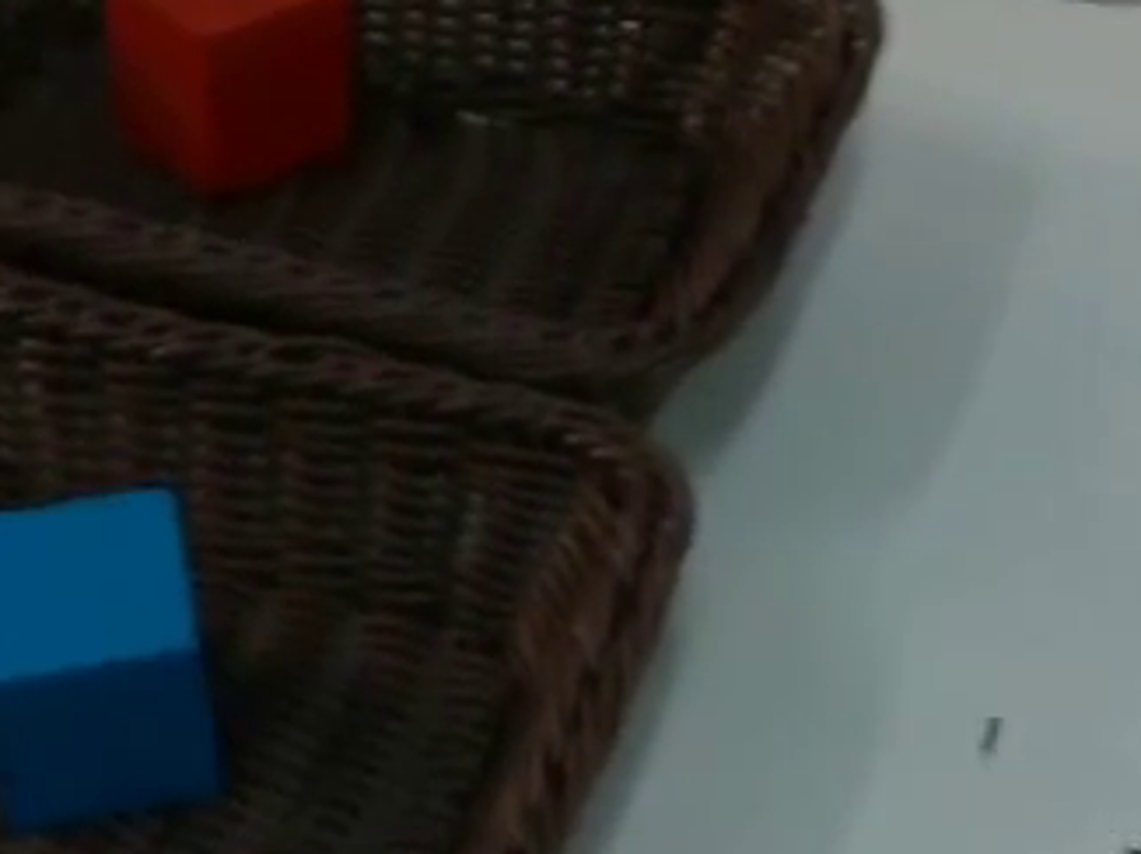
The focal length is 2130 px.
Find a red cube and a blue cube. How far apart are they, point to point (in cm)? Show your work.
Red cube: at (222, 57), depth ≈ 57.9 cm
Blue cube: at (82, 659), depth ≈ 44.0 cm
Offset across the image ≈ 16.7 cm
Depth offset = 57.9 - 44.0 = 13.9 cm
Distance = √(offset across the image² + depth offset²) = √(16.7² + 13.9²) = 21.7 cm
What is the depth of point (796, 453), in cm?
56.4
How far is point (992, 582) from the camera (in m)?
0.532
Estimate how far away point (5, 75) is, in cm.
65.3
